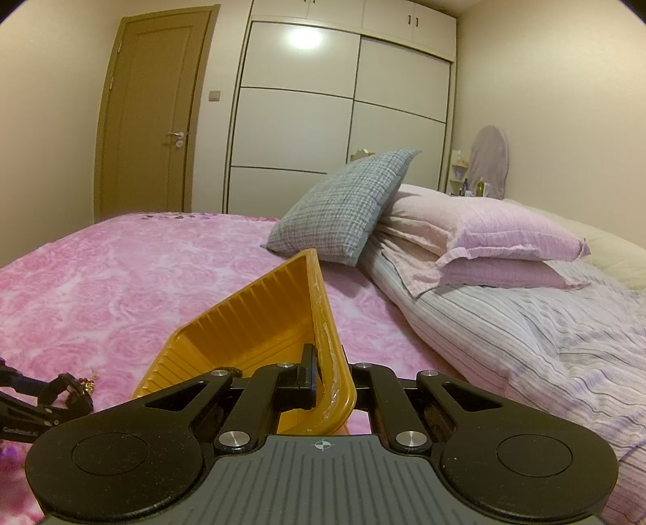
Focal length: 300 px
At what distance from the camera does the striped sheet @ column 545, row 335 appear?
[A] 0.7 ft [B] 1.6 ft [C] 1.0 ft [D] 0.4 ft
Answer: C
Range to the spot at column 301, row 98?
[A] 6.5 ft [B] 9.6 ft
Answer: A
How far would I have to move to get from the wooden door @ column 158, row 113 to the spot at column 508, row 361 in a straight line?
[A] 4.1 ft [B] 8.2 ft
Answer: B
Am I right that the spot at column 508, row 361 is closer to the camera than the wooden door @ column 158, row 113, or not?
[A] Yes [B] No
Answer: A
